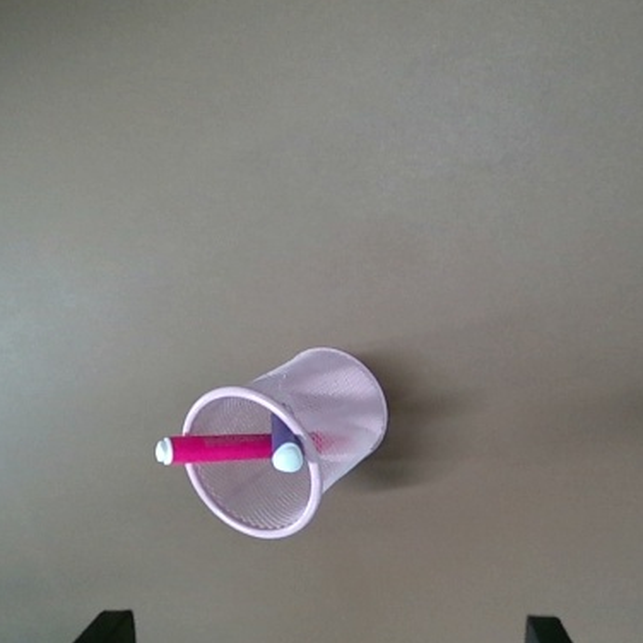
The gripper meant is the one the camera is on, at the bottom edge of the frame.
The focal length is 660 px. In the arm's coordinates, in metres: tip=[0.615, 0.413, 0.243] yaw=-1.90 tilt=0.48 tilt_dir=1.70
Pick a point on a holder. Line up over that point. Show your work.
Holder: pixel (341, 406)
Spot straight below the gripper: (539, 367)
Offset right in the image ≈ -0.108 m
Offset up in the image ≈ -0.025 m
Image right, in the arm's axes = (cos(yaw), sin(yaw)) = (cos(-1.90), sin(-1.90)) = (-0.323, -0.946)
Image up, in the arm's axes = (-sin(yaw), cos(yaw)) = (0.946, -0.323)
Move = offset right * image right + offset up * image up = -0.108 * (-0.323, -0.946) + (-0.025) * (0.946, -0.323) = (0.011, 0.110) m
Target = tip + move = (0.615, 0.413) + (0.011, 0.110) = (0.626, 0.523) m
Length of the move = sqrt(0.011^2 + 0.110^2) = 0.111 m
Already lined up (within 0.02 m)? 0.111 >= 0.02, so no
